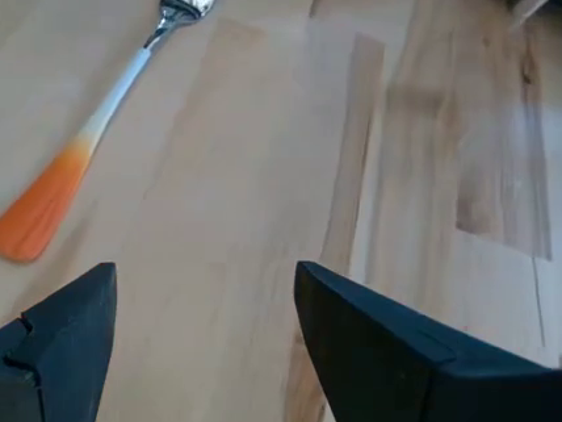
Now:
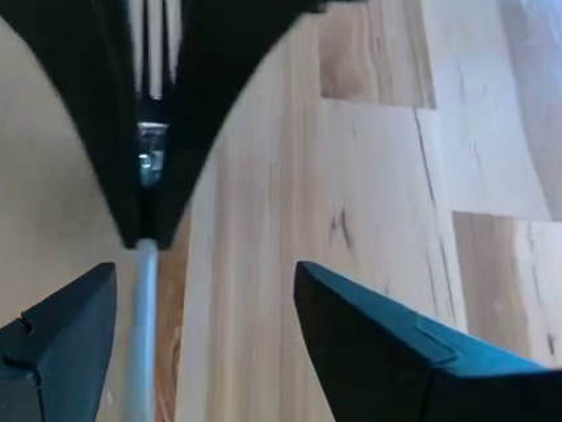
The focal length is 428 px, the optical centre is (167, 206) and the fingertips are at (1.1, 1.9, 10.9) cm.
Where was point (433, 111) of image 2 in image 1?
[549, 261]
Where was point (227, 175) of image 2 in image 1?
[374, 281]
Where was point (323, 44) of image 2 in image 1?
[462, 182]
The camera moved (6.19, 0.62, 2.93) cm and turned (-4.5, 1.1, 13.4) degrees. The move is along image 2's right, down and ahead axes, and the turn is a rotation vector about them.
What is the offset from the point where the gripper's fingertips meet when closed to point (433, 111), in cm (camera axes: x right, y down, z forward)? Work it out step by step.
In image 1: (549, 261)
Lens distortion: small
With the camera's turn undone = (549, 261) rotated by (4.5, -1.1, -13.4) degrees = (533, 139)
Parallax in x = 533 - 433 = 100 px
Pixels from centre = 533 - 167 = 366 px
Depth = (focal length × move right - pixels from centre × move ahead) / parallax = (428 × 6.19 - 366 × 2.93) / 100 = (2649.32 - 1072.38) / 100 = 1576.94 / 100 = 15.8 cm
Right of the camera = (x - centre x) × depth / focal length = (433 - 167) × 15.8 / 428 = 9.8 cm
Down from the camera = (y - centre y) × depth / focal length = (111 - 206) × 15.8 / 428 = -3.5 cm
From the fingertips = (right, down, depth) - fingertips = (9.8, -3.5, 15.8) - (1.1, 1.9, 10.9) = (8.7, -5.4, 4.9) cm
Between the fingers? no
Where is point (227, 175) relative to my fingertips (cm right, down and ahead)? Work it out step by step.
In image 1: (374, 281)
Lens distortion: small
With the camera's turn undone = (374, 281) rotated by (4.5, -1.1, -13.4) degrees = (370, 198)
Parallax in x = 370 - 227 = 143 px
Pixels from centre = 370 - 167 = 203 px
Depth = (focal length × move right - pixels from centre × move ahead) / parallax = (428 × 6.19 - 203 × 2.93) / 143 = (2649.32 - 594.79) / 143 = 2054.53 / 143 = 14.4 cm
Right of the camera = (x - centre x) × depth / focal length = (227 - 167) × 14.4 / 428 = 2.0 cm
Down from the camera = (y - centre y) × depth / focal length = (175 - 206) × 14.4 / 428 = -1.0 cm
From the fingertips = (right, down, depth) - fingertips = (2.0, -1.0, 14.4) - (1.1, 1.9, 10.9) = (0.9, -2.9, 3.5) cm
Between the fingers? no
